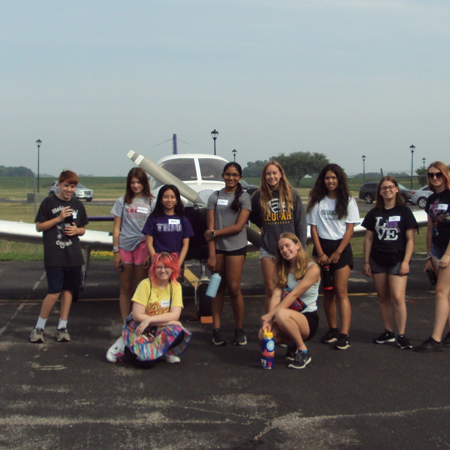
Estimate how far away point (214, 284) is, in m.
4.84
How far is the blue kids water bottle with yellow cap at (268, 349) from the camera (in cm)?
430.9
